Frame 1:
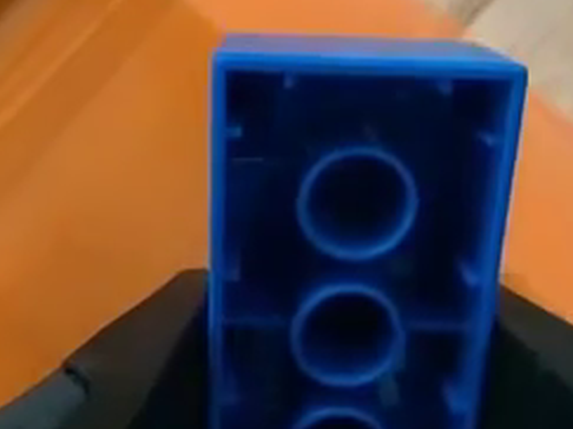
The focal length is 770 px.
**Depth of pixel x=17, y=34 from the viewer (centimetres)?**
Depth: 18.8 cm.

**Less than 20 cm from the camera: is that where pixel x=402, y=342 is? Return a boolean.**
True

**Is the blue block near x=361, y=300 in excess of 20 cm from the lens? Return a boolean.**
False

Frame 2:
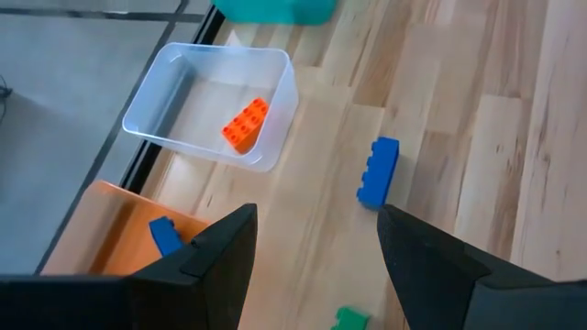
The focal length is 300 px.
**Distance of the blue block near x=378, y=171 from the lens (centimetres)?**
Close to 27.1 cm.

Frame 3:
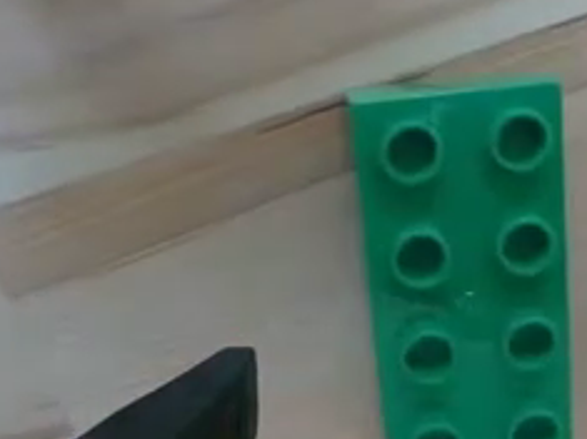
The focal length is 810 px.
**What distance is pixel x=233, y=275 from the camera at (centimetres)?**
That's 15.4 cm.

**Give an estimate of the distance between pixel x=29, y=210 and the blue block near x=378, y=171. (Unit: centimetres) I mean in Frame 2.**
I'd say 225.1 cm.

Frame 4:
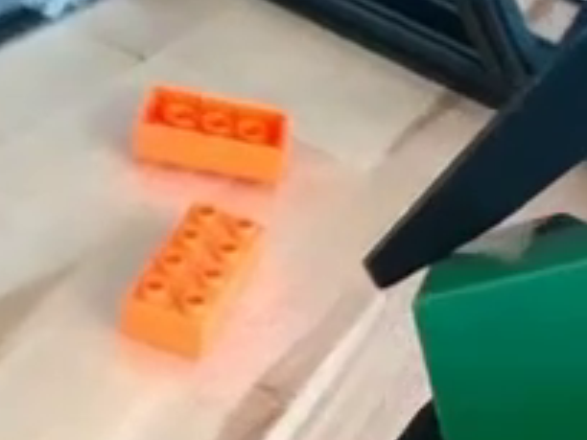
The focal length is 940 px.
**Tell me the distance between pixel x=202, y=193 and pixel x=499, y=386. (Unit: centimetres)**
About 37.0 cm.

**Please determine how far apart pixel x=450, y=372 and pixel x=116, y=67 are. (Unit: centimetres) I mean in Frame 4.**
Around 44.5 cm, point to point.

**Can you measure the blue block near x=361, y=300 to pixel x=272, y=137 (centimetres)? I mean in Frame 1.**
~2.3 cm

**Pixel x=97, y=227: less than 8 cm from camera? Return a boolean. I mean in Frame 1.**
False

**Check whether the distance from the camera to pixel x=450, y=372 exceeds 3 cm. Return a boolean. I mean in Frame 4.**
True

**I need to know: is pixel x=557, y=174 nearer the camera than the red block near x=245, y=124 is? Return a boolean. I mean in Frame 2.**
True

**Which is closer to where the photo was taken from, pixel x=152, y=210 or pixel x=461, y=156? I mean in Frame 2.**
Pixel x=461, y=156 sits closer.

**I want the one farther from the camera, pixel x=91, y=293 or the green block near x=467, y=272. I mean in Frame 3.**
Pixel x=91, y=293 is farther.

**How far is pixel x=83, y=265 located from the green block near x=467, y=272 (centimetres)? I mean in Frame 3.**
Best guess: 7.1 cm.

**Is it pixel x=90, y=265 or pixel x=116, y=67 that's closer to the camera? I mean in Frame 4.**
Closer: pixel x=90, y=265

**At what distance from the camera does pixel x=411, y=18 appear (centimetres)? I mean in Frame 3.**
Close to 14.0 cm.

